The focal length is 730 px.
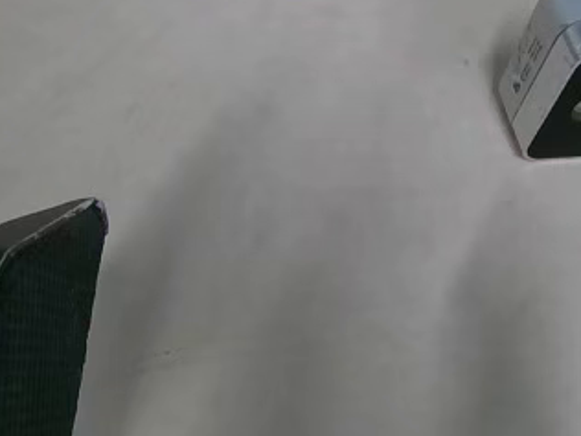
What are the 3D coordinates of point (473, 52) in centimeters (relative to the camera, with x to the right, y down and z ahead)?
(5.2, -4.7, 20.2)

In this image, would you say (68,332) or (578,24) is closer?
(68,332)

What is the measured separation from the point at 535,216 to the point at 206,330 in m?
0.08

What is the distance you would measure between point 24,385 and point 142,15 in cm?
14.1

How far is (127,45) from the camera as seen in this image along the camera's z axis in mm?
189

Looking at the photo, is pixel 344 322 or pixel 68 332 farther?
pixel 344 322

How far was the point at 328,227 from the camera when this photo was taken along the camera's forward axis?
0.17m

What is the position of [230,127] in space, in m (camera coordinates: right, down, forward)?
(-0.015, -0.022, 0.179)

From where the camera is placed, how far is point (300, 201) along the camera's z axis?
170 millimetres

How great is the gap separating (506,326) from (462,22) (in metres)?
0.10

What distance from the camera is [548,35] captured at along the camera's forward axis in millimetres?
167

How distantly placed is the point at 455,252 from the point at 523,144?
0.04m

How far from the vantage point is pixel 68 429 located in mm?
87

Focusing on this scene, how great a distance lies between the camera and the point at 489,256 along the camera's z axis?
166mm

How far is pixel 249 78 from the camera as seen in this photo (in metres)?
0.19

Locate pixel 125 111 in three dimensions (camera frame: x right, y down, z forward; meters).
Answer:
(-0.041, -0.027, 0.178)

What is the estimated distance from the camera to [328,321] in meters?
0.15

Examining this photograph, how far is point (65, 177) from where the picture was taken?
0.17 m

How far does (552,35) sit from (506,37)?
4.3cm

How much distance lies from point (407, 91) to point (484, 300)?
6.2 centimetres
